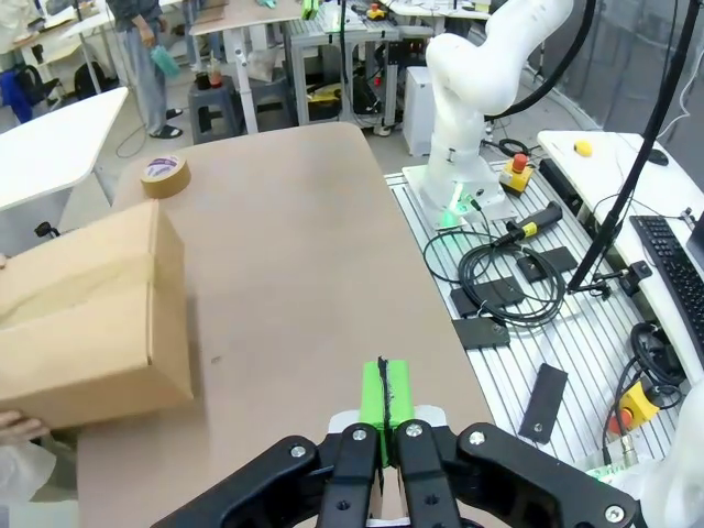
From the viewpoint of this photo, the box near (83,319) is 37 centimeters away.
Of the surface at (358,36) and the surface at (112,431), the camera is farther from the surface at (358,36).
From where the picture was taken, the surface at (128,449) is about 45 centimeters away.
The distance between the lens and the surface at (558,350) is 71 centimeters.
The photo places the surface at (537,284) at a depth of 81 centimeters.
The photo places the surface at (481,353) at a depth of 71 centimeters.
